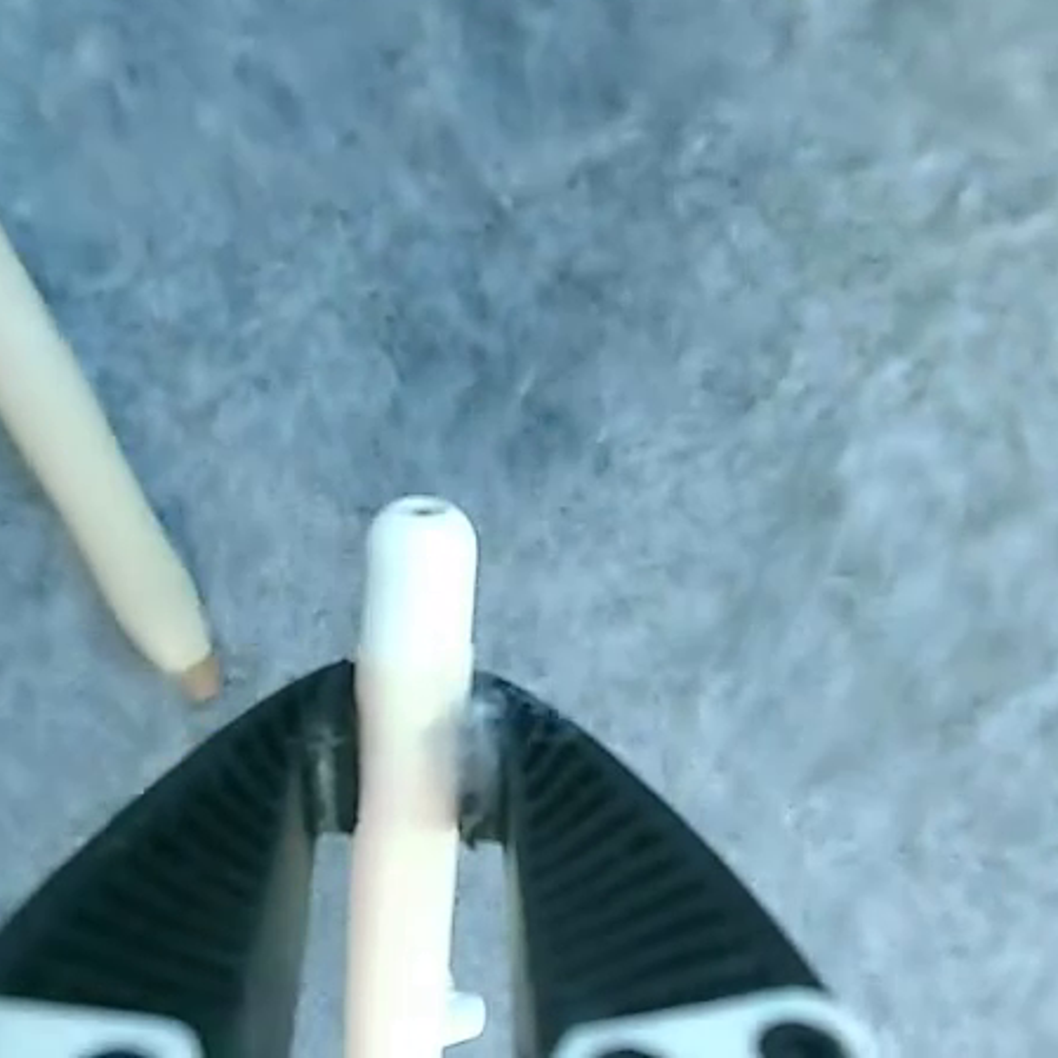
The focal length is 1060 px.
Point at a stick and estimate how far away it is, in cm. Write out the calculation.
Position in the image: (422, 545)
Edges: (362, 775), (456, 782)
Size in pixels = sqrt((456 - 362)**2 + (782 - 775)**2) = 94 px
Actual size ~ 1.1 cm
Depth = focal length * actual size / size in pixels = 1060 * 1.1 / 94 = 12.4 cm
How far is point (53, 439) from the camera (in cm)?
13.4
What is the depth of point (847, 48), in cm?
13.0
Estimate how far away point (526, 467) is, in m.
0.14
